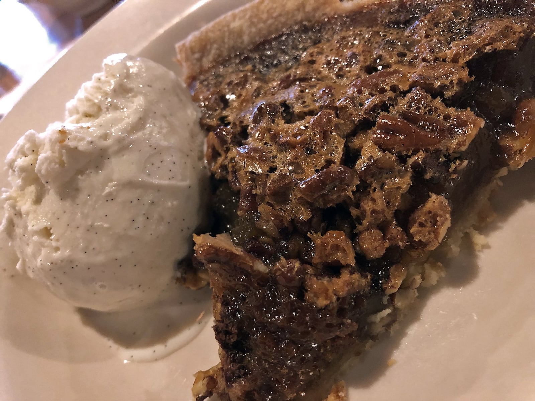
Would the dessert on plate at pixel (109, 188) make it through a 0.044 meters-wide passage? Return a boolean.
false
How far is the dessert on plate at pixel (109, 188) from me, looking through this camera? Answer in a sentence.
The depth is 0.148 meters.
